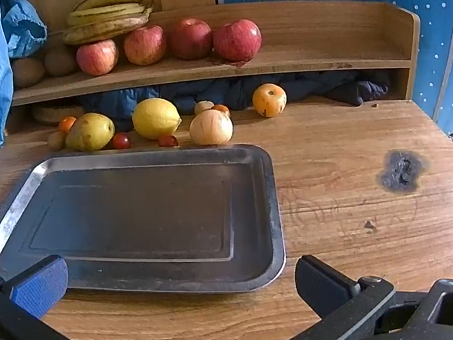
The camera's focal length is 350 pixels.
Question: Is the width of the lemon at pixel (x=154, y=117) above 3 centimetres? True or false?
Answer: true

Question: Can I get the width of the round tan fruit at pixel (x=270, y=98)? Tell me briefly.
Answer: Best guess: 4.5 centimetres.

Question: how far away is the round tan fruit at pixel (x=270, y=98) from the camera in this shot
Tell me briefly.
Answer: The camera is 44.1 centimetres from the round tan fruit at pixel (x=270, y=98).

